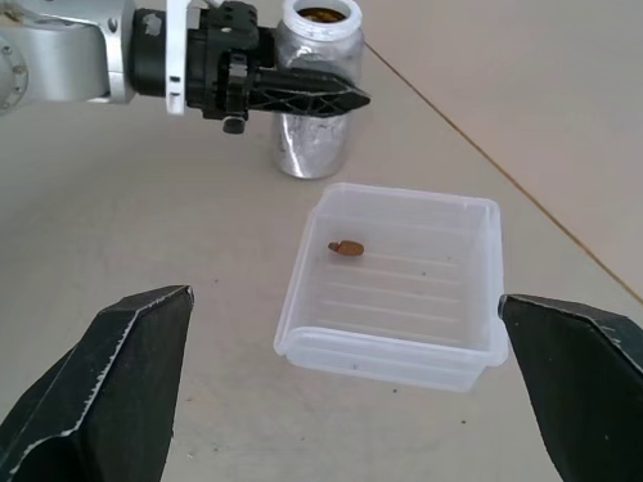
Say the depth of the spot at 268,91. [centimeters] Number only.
28.9
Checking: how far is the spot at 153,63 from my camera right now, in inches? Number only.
11.1
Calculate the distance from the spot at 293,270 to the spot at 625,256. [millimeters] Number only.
203
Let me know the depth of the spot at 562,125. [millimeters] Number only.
399
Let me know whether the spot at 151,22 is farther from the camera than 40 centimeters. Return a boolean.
False
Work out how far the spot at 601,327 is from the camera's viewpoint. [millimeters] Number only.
76
